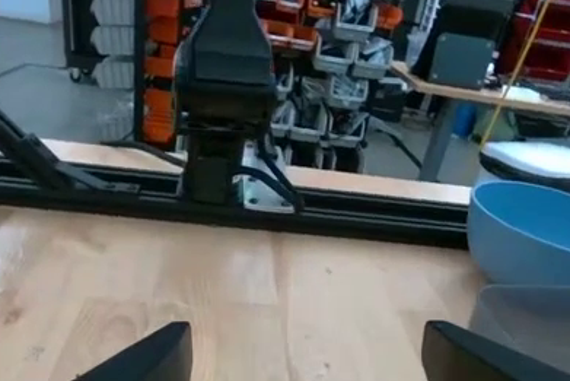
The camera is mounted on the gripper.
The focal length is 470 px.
Projected onto the approach axis, the distance from the fingertips to the blue bowl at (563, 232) comes to 32.0 cm.
The lateral offset of the blue bowl from the gripper fingertips is 27.2 cm right.
